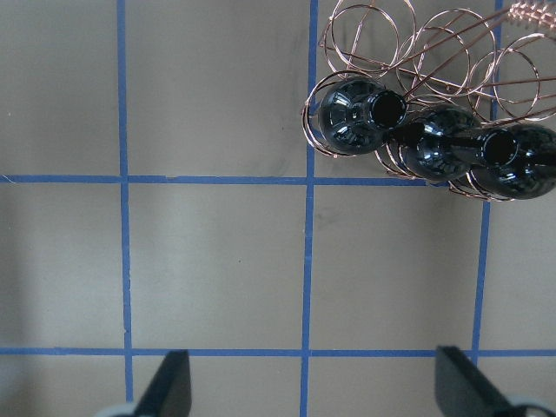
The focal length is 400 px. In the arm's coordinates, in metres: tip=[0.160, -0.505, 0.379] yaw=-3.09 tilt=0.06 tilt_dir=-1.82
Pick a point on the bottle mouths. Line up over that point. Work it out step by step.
Bottle mouths: at (386, 109)
Where the gripper would land: (285, 235)
Offset right in the picture ≈ 0.066 m
Offset up in the picture ≈ 0.118 m
Picture right, in the arm's axes = (cos(yaw), sin(yaw)) = (cos(-3.09), sin(-3.09)) = (-0.999, -0.052)
Picture up, in the arm's axes = (-sin(yaw), cos(yaw)) = (0.052, -0.999)
Move = offset right * picture right + offset up * picture up = 0.066 * (-0.999, -0.052) + 0.118 * (0.052, -0.999) = (-0.060, -0.121) m
Goal = tip + move = (0.160, -0.505) + (-0.060, -0.121) = (0.100, -0.626) m
Distance to move = sqrt((-0.060)^2 + (-0.121)^2) = 0.135 m
Lined up already (within 0.02 m)? 0.135 >= 0.02, so no
